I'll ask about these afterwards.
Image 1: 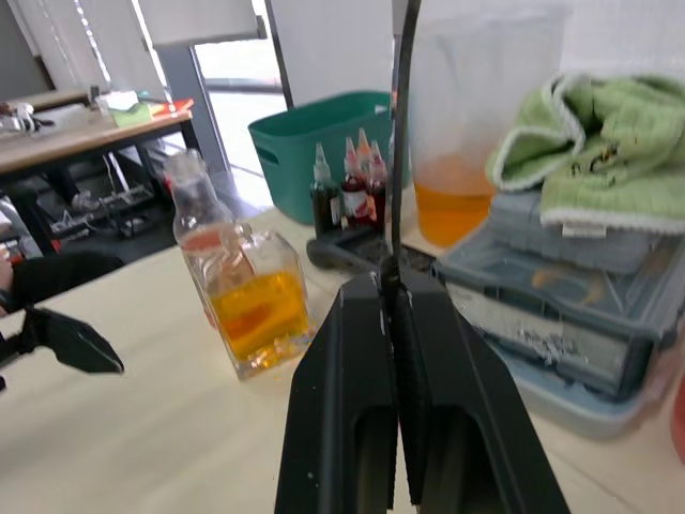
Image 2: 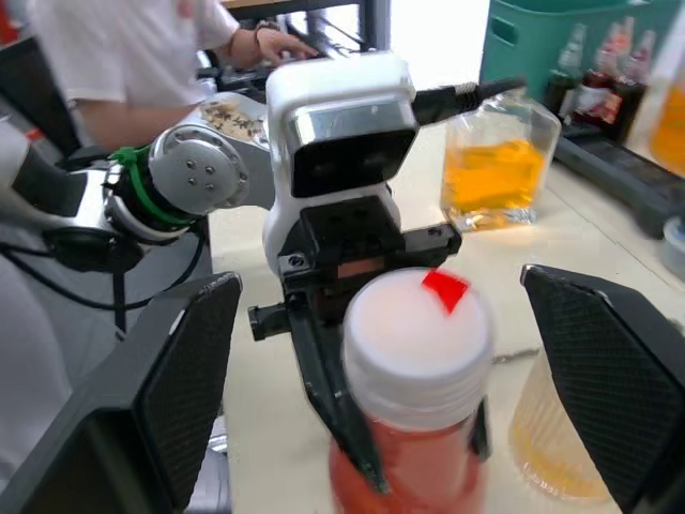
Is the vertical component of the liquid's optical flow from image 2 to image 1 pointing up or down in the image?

down

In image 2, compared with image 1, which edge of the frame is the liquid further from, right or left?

left

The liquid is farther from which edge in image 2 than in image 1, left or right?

left

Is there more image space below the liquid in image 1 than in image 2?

no

